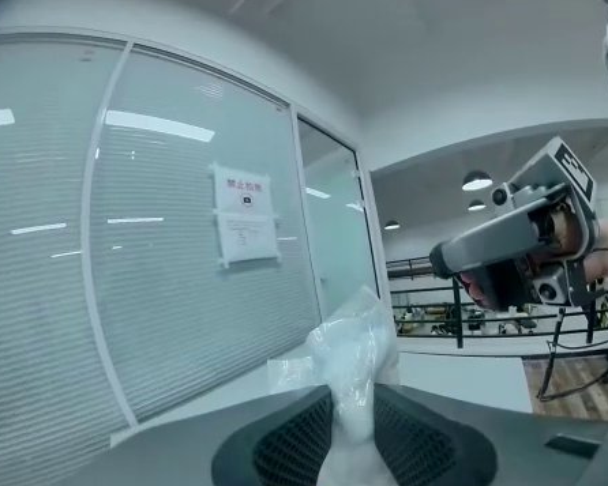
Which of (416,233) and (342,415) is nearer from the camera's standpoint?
(342,415)

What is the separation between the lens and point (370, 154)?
6.959 ft

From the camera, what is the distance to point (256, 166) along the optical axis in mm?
1148

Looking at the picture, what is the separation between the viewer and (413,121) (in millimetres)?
1801

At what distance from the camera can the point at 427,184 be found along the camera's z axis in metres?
4.188

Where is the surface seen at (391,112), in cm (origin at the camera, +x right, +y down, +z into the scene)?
(86.7, -146.3, 195.9)

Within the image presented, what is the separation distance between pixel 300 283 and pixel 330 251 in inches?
19.28

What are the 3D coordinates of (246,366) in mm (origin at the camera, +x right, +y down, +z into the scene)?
(-289, 550, 843)

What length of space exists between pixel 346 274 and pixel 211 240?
1.149 m

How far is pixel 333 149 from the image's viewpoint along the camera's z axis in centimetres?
185.2

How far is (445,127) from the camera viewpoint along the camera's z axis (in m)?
1.588

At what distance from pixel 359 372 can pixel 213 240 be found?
0.927 meters

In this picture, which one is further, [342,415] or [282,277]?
[282,277]

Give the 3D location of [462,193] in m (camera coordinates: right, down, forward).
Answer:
(3.919, -1.428, 4.249)

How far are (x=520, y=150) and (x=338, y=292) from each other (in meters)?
4.496

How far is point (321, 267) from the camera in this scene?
1484mm

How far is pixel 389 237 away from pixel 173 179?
556.2cm

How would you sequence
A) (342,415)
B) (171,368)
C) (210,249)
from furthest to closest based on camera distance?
(210,249) → (171,368) → (342,415)

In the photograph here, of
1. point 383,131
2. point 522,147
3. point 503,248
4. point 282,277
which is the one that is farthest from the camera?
point 522,147

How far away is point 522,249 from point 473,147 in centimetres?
225.2

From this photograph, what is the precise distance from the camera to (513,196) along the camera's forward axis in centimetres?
13.6

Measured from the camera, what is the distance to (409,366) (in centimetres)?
56.9

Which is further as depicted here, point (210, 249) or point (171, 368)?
point (210, 249)
